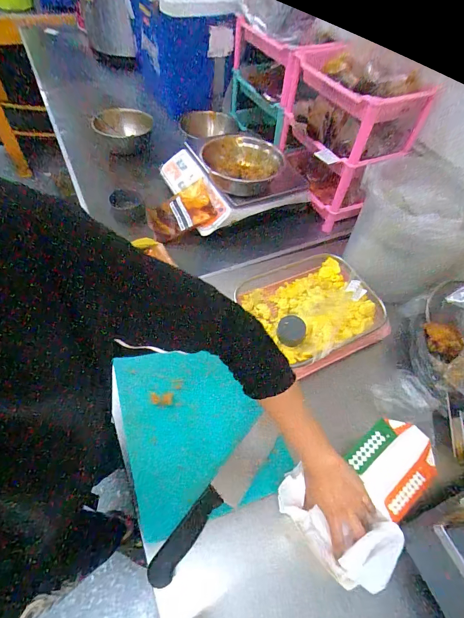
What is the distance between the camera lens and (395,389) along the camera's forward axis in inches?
22.81

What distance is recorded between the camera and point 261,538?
0.467 metres

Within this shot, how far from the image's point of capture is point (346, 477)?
16.99 inches

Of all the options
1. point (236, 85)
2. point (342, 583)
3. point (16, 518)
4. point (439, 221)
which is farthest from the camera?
point (236, 85)

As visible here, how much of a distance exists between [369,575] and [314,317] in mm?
411

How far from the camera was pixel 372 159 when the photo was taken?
0.749m

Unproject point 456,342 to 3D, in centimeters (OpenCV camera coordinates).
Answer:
(41.7, 6.3, 60.6)

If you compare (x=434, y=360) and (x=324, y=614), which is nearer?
(x=324, y=614)

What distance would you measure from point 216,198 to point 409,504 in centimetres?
71.5

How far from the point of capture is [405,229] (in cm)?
63.7

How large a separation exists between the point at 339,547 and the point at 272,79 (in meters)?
1.271

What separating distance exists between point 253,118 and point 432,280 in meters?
0.812

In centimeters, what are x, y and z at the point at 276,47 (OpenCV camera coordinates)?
(11.7, -69.0, 86.2)

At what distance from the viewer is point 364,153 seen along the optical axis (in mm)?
759

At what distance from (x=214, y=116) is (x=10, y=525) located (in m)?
1.159

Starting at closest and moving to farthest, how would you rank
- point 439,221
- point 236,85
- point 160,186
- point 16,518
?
point 16,518 < point 439,221 < point 160,186 < point 236,85

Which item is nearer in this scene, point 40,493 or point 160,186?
point 40,493

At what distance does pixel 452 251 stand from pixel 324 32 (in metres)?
0.721

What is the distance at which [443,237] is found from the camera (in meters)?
0.591

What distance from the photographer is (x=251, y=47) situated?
877mm

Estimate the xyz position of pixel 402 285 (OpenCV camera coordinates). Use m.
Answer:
(0.356, -0.050, 0.680)

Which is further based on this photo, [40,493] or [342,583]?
[342,583]

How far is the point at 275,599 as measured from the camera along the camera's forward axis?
0.437 meters
